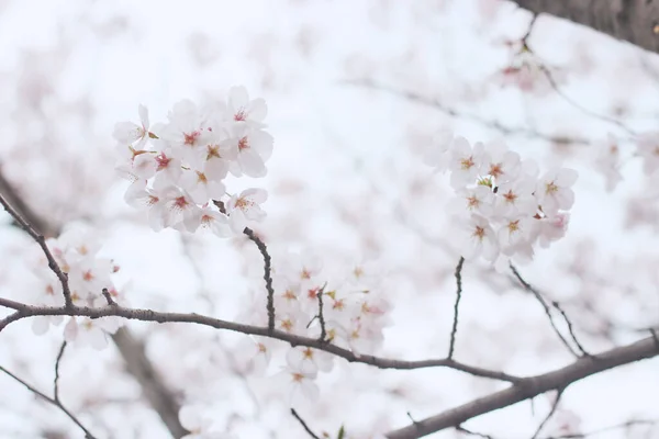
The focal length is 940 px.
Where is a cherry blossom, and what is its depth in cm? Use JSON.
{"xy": [465, 161], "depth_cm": 65.5}
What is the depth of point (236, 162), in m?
0.575
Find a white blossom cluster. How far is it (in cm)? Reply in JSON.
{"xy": [197, 164], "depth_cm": 55.3}
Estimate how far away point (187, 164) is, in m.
0.556
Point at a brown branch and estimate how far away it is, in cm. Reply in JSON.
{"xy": [465, 115], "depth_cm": 99.0}
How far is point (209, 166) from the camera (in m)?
0.559
